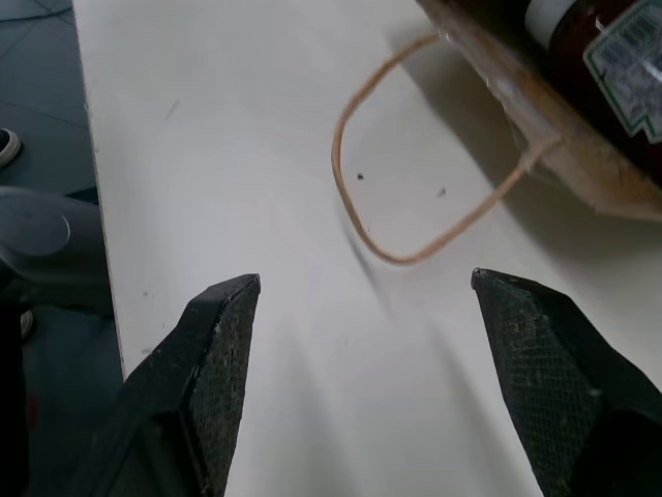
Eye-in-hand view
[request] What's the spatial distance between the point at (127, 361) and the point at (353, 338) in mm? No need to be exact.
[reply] 95 millimeters.
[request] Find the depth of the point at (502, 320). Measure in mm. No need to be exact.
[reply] 88 millimeters.
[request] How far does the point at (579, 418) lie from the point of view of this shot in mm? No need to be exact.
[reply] 61 millimeters.
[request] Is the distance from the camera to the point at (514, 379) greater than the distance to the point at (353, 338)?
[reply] No.
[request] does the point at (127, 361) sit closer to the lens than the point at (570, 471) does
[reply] No.
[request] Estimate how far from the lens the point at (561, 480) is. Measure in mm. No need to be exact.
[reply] 66 millimeters.
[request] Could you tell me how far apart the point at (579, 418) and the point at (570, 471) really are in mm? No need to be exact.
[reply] 10 millimeters.
